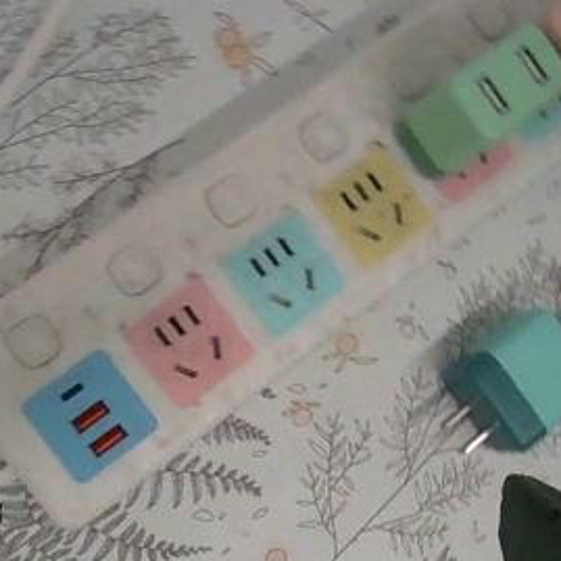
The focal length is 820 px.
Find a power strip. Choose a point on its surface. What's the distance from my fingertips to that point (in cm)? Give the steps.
Where the fingertips would meet: at (244, 488), depth ~ 14.9 cm
Power strip: at (94, 372), depth ~ 27.7 cm
Forward = object depth - fingertip depth = 27.7 - 14.9 = 12.8 cm
Right of the fingertips ~ -5.0 cm
Down from the fingertips ~ -2.3 cm
Total distance = sqrt(forward**2 + right**2 + down**2) = sqrt(12.8**2 + (-5.0)**2 + (-2.3)**2) = 13.9 cm
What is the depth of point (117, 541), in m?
0.307
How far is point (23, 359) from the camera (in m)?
0.271
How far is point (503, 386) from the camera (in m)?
0.311
